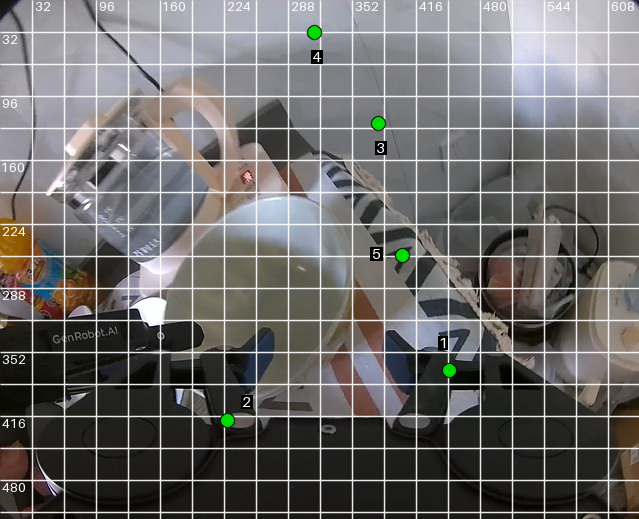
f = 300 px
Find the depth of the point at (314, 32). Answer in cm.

Around 32.8 centimeters.

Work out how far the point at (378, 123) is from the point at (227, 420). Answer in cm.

Around 53.2 centimeters.

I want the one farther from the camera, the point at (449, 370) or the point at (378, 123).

The point at (378, 123).

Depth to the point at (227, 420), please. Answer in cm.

Around 5.5 centimeters.

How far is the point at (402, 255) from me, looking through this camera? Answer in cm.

Around 23.4 centimeters.

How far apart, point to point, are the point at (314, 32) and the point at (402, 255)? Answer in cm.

Around 34.2 centimeters.

